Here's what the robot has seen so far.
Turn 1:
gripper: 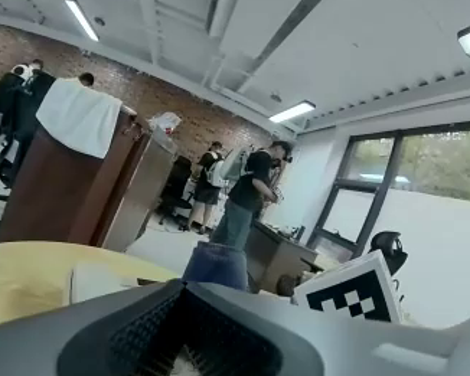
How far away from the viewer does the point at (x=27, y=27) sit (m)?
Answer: About 2.68 m.
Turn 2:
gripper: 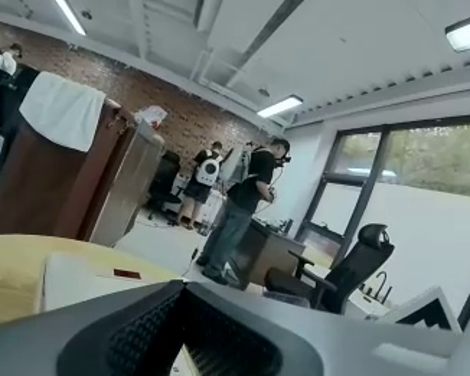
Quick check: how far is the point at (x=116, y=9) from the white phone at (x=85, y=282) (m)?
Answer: They're about 4.02 m apart.
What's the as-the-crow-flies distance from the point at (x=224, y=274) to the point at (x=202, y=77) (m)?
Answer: They're about 3.29 m apart.
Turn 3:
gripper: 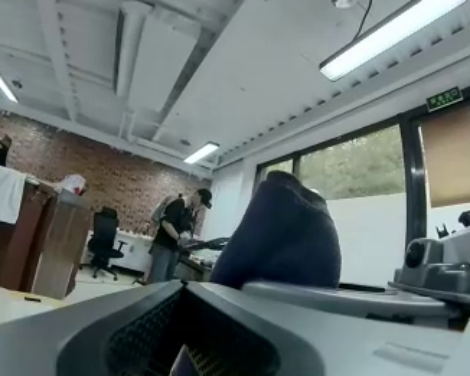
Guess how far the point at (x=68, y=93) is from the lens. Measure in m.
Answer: That's 2.76 m.
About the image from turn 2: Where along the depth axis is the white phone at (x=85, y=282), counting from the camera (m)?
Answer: 0.18 m, roughly.
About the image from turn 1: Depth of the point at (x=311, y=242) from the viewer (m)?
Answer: 3.66 m from the camera.
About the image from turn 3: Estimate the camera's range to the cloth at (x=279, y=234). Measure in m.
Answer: About 0.13 m from the camera.
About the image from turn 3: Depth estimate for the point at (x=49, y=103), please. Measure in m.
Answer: 3.16 m, roughly.
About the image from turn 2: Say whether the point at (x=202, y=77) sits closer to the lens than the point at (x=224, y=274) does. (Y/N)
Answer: N.
